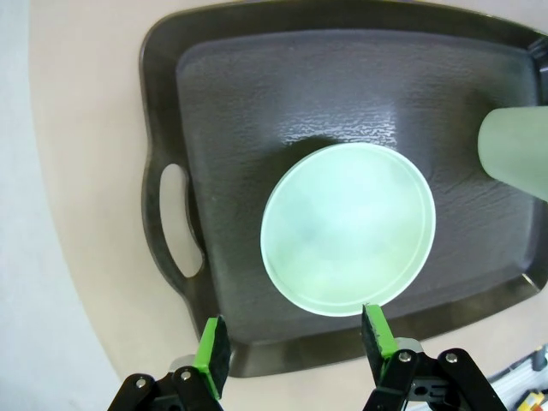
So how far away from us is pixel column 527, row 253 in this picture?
Its depth is about 0.303 metres.
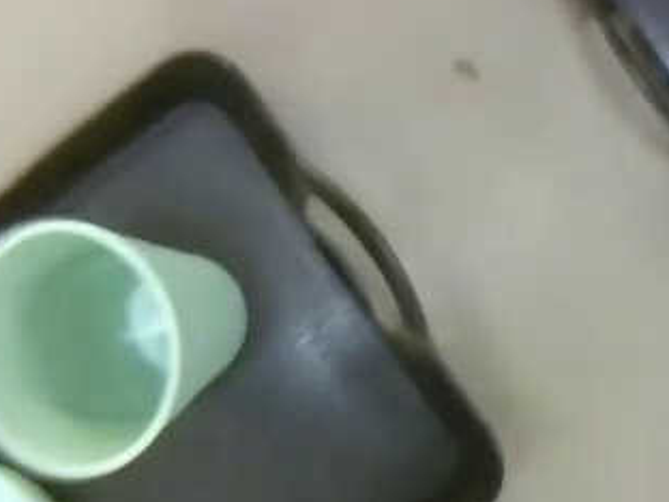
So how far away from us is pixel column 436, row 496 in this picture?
Its depth is about 0.403 metres.
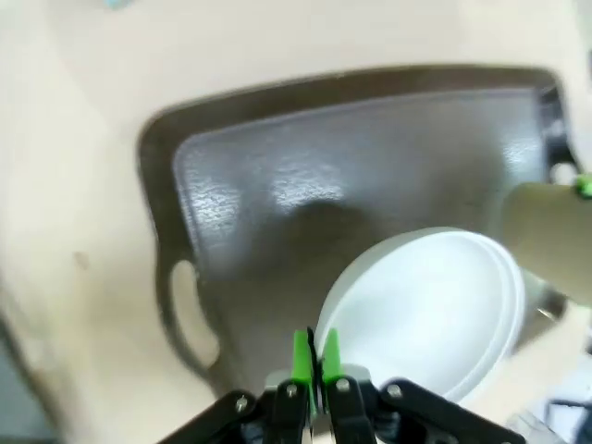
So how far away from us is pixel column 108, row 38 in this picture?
Its depth is about 0.183 metres.
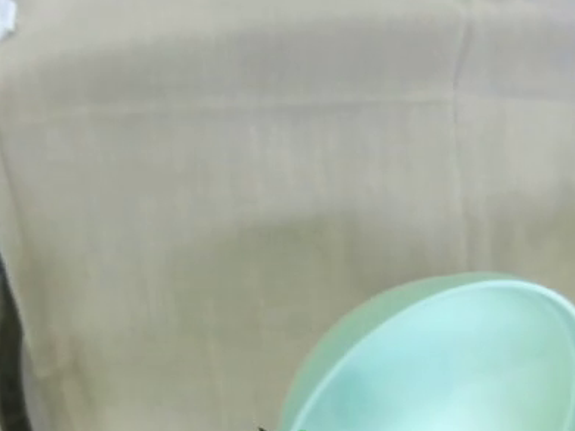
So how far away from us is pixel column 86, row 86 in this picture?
Its depth is about 0.194 metres.
